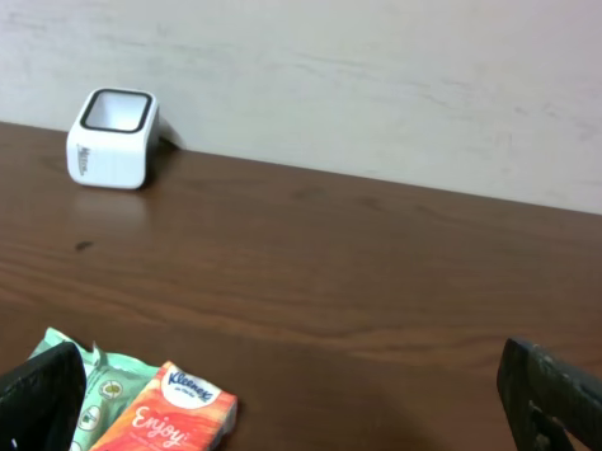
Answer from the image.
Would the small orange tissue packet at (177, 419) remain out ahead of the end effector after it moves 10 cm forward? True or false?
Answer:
False
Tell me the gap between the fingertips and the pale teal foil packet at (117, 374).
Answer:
18.1 cm
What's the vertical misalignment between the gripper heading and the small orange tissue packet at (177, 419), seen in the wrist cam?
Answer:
Down 11.0 cm
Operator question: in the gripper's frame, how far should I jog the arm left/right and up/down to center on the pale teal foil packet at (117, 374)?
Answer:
Left 9.8 cm; down 10.6 cm
